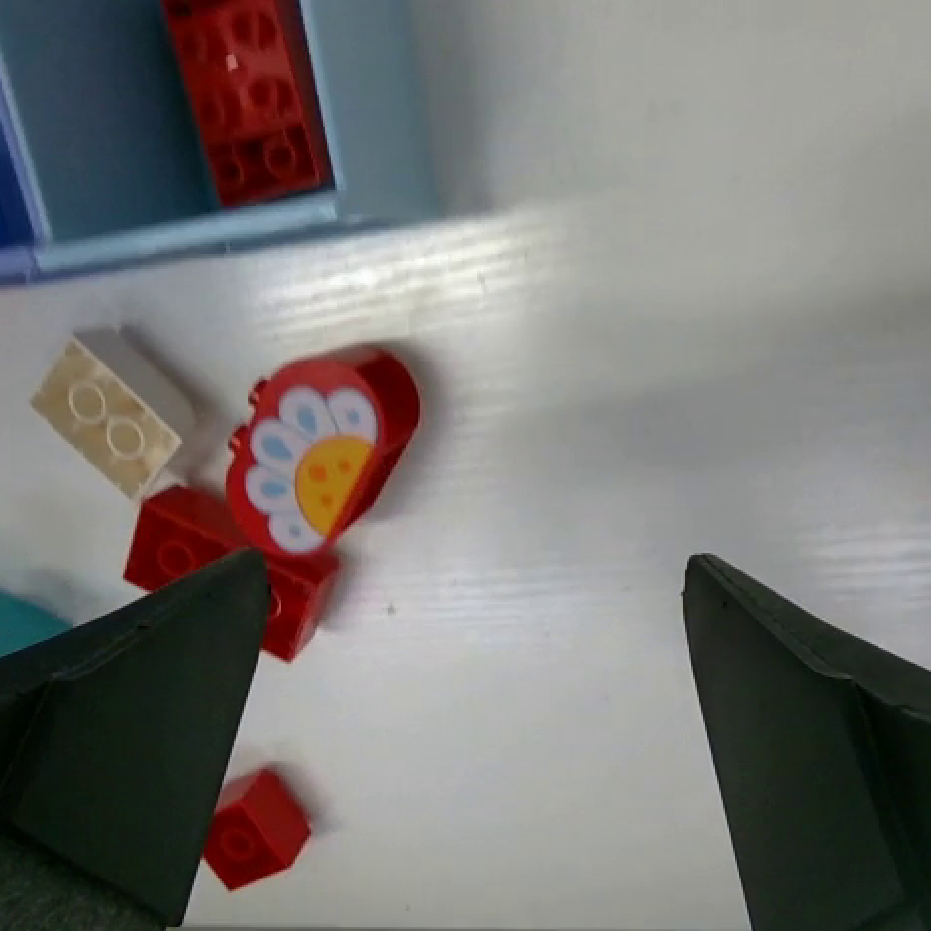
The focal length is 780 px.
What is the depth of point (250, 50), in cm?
19.8
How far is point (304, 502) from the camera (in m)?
0.224
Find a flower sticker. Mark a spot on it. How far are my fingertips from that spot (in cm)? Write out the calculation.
Where the fingertips would meet: at (472, 569), depth ~ 14.9 cm
Flower sticker: at (311, 454), depth ~ 21.9 cm
Ahead = object depth - fingertip depth = 21.9 - 14.9 = 7.0 cm
Right of the fingertips ~ -4.8 cm
Down from the fingertips ~ -2.3 cm
Distance = sqrt(ahead**2 + right**2 + down**2) = sqrt(7.0**2 + (-4.8)**2 + (-2.3)**2) = 8.8 cm
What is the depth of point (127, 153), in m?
0.198
